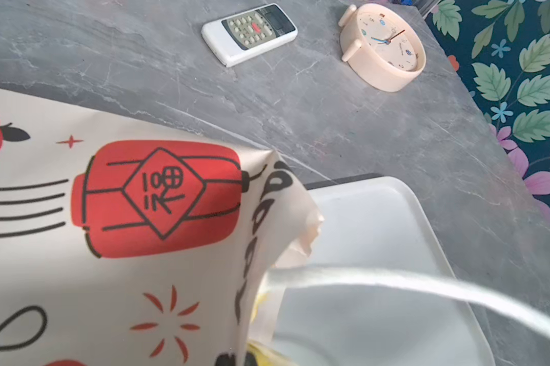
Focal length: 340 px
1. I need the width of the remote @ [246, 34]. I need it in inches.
2.2 in.
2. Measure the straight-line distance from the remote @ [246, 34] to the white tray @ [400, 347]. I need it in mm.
353 mm.
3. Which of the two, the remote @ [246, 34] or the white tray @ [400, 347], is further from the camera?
The remote.
